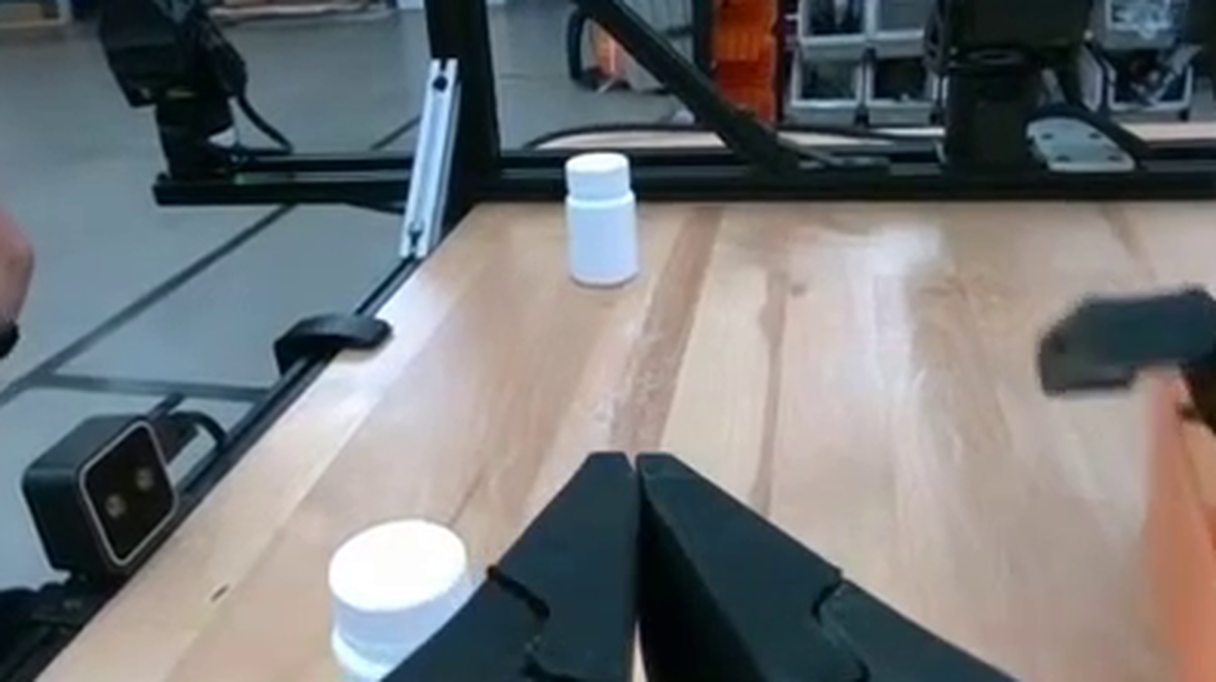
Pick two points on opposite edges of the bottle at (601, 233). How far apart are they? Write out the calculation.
Physical span ≈ 7.4 cm
Endpoints: (597, 154), (604, 282)
Span in the image = √((604 − 597)² + (282 − 154)²) = 128 px
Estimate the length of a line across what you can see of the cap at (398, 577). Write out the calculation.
Physical span ≈ 3.8 cm
Endpoints: (337, 638), (446, 530)
Span in the image = √((446 − 337)² + (638 − 530)²) = 153 px
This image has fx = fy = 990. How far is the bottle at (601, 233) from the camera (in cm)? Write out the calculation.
Depth = focal length × physical span ÷ span in the image = 990 × 7.4 ÷ 128 = 57.2 cm
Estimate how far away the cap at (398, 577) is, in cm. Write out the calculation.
Depth = focal length × physical span ÷ span in the image = 990 × 3.8 ÷ 153 = 24.6 cm
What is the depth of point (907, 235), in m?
0.603
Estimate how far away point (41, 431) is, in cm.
214.7
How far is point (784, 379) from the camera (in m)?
0.459
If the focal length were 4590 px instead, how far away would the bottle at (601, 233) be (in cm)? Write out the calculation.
Depth = focal length × physical span ÷ span in the image = 4590 × 7.4 ÷ 128 = 265.4 cm
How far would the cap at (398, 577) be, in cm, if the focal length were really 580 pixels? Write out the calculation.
Depth = focal length × physical span ÷ span in the image = 580 × 3.8 ÷ 153 = 14.4 cm
